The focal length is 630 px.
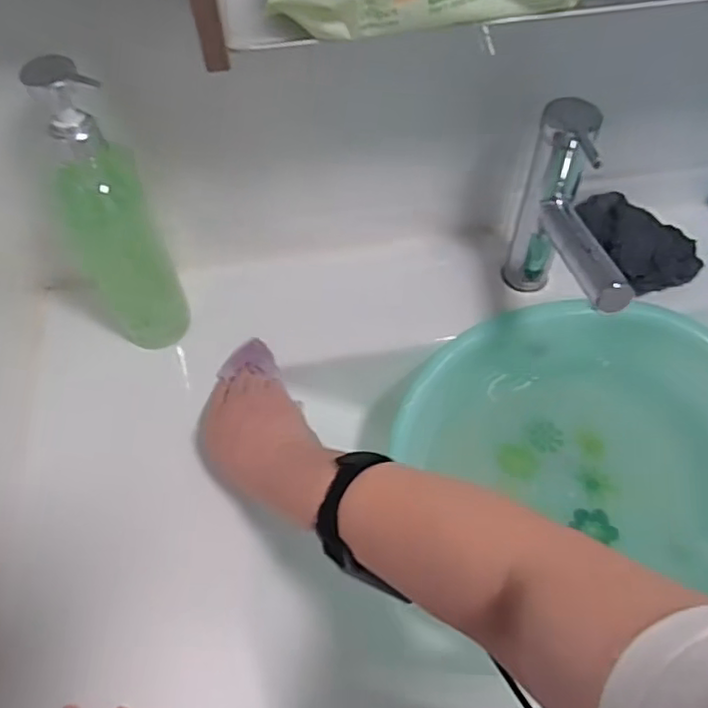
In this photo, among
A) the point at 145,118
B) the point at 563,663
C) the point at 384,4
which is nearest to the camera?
the point at 563,663

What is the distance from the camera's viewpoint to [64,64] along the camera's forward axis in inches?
16.96

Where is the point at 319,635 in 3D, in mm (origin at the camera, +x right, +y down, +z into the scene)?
(-28, 225, 506)

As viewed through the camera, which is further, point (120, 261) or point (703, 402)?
point (703, 402)

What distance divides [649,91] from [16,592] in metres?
0.72

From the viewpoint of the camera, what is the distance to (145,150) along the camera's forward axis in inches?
22.97

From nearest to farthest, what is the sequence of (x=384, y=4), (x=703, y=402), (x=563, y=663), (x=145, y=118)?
(x=563, y=663), (x=384, y=4), (x=145, y=118), (x=703, y=402)

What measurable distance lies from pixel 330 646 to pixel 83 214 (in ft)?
1.32

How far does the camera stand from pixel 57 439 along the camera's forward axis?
2.002ft

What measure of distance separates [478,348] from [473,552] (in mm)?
337

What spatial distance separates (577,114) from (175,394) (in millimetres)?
488

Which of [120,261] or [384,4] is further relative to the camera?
[120,261]

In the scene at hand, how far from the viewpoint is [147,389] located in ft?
2.28

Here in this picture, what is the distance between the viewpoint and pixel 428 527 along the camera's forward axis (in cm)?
35.6

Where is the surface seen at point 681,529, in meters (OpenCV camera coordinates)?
(0.324, 0.174, 0.626)

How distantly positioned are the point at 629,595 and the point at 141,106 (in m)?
0.53

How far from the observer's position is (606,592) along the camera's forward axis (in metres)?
0.28

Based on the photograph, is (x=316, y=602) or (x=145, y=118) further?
(x=145, y=118)

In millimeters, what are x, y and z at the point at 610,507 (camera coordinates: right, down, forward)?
(273, 163, 673)

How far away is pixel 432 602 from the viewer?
36.4 cm

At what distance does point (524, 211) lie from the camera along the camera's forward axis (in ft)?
1.97

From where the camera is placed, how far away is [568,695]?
0.27 metres

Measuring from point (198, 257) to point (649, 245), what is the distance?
17.77 inches
